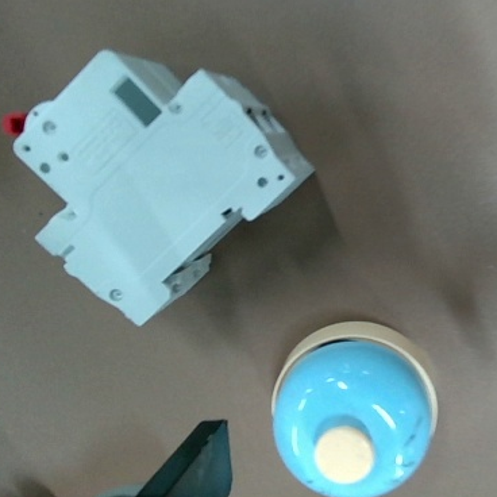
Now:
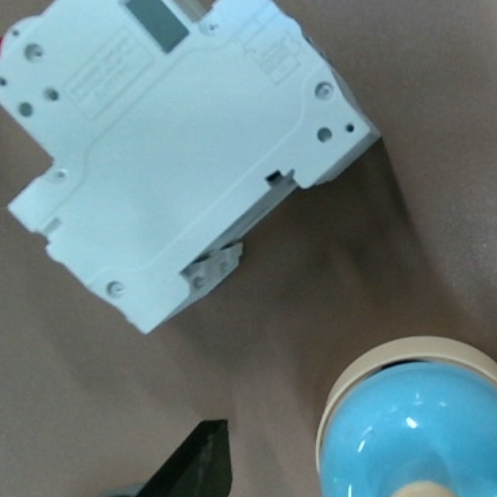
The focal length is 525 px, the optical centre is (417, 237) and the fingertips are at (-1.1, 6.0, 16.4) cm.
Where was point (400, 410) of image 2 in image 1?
[331, 377]
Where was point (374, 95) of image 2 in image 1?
[309, 139]
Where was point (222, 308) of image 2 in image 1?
[198, 302]
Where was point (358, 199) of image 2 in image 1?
[299, 217]
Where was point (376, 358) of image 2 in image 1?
[317, 338]
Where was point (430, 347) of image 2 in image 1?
[356, 330]
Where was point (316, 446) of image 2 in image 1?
[272, 403]
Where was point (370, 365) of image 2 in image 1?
[312, 343]
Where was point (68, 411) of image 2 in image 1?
[82, 384]
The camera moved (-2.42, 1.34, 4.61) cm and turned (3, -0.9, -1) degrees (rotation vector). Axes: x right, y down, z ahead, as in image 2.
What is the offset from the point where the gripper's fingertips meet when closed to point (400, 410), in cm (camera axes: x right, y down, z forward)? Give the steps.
In image 1: (331, 377)
Lens distortion: small
Without the rotation = (331, 377) rotated by (-3, 0.9, 1) degrees = (335, 405)
Parallax in x = 335 - 400 = -65 px
Pixels from centre = 335 - 417 = -82 px
Depth = (focal length * move right - pixels from centre * move ahead) / parallax = (525 * (-2.42) - (-82) * 4.61) / (-65) = (-1270.5 - (-378.02)) / (-65) = -892.48 / (-65) = 13.7 cm
Right of the camera = (x - centre x) * depth / focal length = (400 - 417) * 13.7 / 525 = -0.4 cm
Down from the camera = (y - centre y) * depth / focal length = (410 - 237) * 13.7 / 525 = 4.5 cm
Offset = (right, down, depth) - fingertips = (-0.4, 4.5, 13.7) - (-1.1, 6.0, 16.4) = (0.7, -1.5, -2.7) cm
Between the fingers? maybe
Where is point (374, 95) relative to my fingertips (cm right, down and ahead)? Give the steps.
In image 1: (309, 139)
Lens distortion: small
Without the rotation = (309, 139) rotated by (-3, 0.9, 1) degrees = (320, 166)
Parallax in y = 166 - 95 = 71 px
Pixels from centre = 166 - 237 = -71 px
Depth = (focal length * move down - pixels from centre * move ahead) / parallax = (525 * 1.34 - (-71) * 4.61) / 71 = (703.5 - (-327.31)) / 71 = 1030.81 / 71 = 14.5 cm
Right of the camera = (x - centre x) * depth / focal length = (374 - 417) * 14.5 / 525 = -1.2 cm
Down from the camera = (y - centre y) * depth / focal length = (95 - 237) * 14.5 / 525 = -3.9 cm
Offset = (right, down, depth) - fingertips = (-1.2, -3.9, 14.5) - (-1.1, 6.0, 16.4) = (-0.1, -9.9, -1.9) cm
Between the fingers? no
